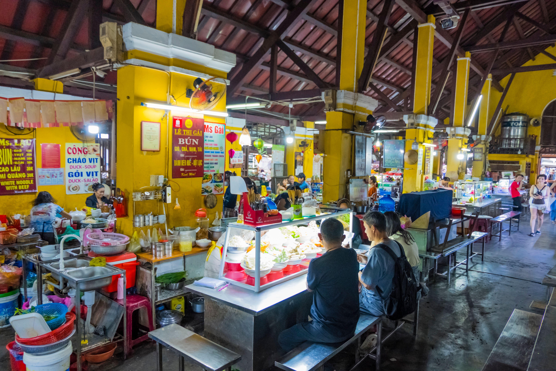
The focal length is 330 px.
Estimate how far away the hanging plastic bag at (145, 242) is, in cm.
464.5
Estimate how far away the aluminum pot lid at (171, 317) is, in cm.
443.8
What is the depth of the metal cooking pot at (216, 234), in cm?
529.3
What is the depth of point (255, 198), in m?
4.121
